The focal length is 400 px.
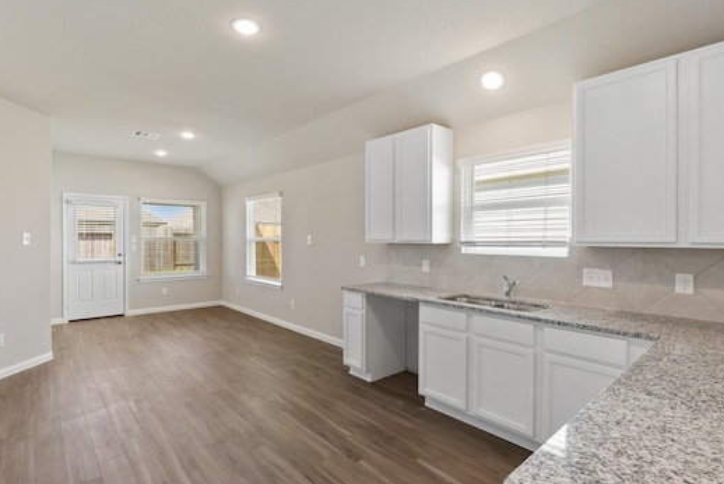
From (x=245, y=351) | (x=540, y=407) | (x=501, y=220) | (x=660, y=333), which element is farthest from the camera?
(x=245, y=351)

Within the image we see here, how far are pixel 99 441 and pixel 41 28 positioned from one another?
2701 mm

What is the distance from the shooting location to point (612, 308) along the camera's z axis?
2822mm

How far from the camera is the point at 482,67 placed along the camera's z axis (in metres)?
2.93

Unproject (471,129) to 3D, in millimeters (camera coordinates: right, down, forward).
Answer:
(940, -981, 3559)

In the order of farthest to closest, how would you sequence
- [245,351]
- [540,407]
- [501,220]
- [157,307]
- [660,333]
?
[157,307], [245,351], [501,220], [540,407], [660,333]

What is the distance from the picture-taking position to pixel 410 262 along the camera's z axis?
4.09 m

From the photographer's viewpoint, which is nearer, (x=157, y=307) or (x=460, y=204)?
(x=460, y=204)

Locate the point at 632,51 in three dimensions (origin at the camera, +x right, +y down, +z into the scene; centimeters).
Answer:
(157, -112, 247)

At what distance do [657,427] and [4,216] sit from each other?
491 cm

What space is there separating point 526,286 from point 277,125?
307cm

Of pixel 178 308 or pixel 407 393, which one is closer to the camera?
pixel 407 393

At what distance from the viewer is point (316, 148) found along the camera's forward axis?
4834 mm

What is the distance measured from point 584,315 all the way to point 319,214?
11.0 ft

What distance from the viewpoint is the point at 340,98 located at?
3.68m

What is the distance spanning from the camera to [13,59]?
108 inches

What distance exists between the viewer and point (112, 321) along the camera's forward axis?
5.99m

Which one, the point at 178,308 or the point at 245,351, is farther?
the point at 178,308

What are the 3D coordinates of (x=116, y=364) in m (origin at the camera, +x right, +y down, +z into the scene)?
(-2.61, 1.30, 4.05)

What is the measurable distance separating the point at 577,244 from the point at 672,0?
1.36m

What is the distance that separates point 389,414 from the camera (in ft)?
10.2

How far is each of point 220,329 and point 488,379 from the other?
13.3 ft

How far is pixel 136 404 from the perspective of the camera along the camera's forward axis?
3.11 metres
